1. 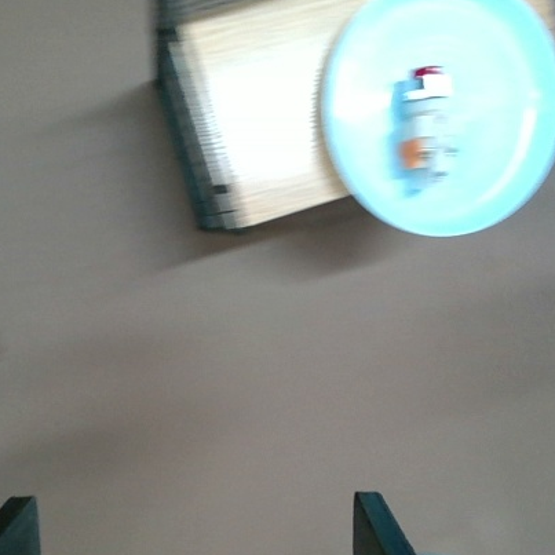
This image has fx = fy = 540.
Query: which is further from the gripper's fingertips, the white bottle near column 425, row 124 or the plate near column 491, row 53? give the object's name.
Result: plate
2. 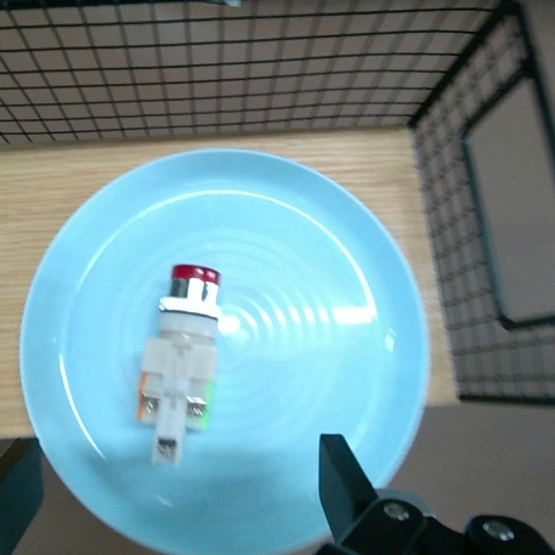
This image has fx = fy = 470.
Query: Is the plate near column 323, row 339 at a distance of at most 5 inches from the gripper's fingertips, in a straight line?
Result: Yes
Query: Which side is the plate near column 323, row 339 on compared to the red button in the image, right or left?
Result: right
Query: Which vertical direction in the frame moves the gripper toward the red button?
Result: up
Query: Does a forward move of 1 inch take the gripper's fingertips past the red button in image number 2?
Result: No
